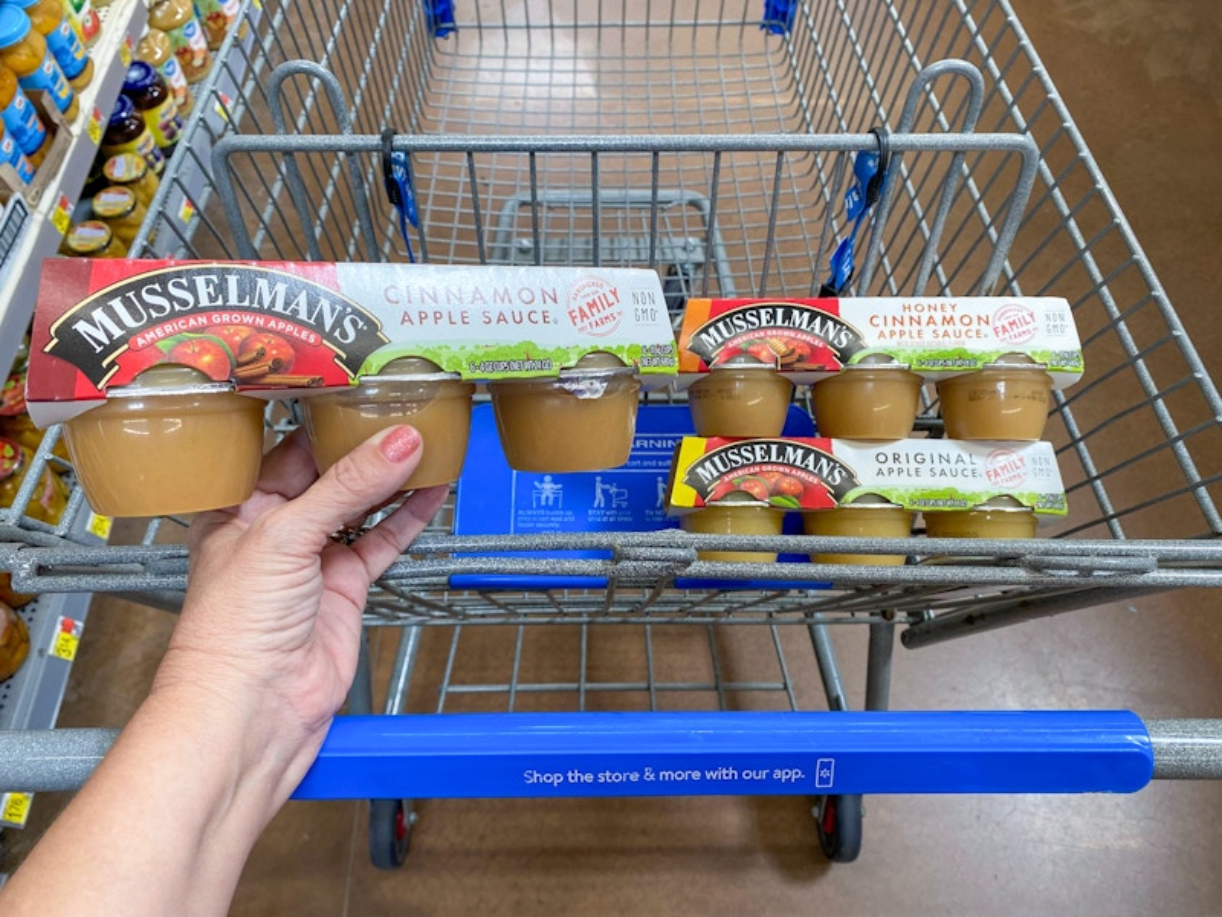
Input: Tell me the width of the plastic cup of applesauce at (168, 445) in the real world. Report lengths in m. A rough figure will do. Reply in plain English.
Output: For the plastic cup of applesauce at (168, 445), the width is 0.08 metres.
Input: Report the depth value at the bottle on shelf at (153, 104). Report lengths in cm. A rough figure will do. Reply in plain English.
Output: The depth of the bottle on shelf at (153, 104) is 103 centimetres.
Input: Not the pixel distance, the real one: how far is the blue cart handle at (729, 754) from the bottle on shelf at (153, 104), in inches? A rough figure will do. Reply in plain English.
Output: The bottle on shelf at (153, 104) lies at a distance from the blue cart handle at (729, 754) of about 39 inches.
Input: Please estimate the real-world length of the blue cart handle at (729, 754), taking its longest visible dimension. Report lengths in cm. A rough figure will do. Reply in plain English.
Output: The actual length of the blue cart handle at (729, 754) is close to 35 centimetres.
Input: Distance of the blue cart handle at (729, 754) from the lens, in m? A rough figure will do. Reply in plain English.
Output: The camera sees the blue cart handle at (729, 754) at a depth of 0.38 metres.
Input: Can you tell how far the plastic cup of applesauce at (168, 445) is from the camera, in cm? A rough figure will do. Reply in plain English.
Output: Measured from the camera, the plastic cup of applesauce at (168, 445) is 37 centimetres away.
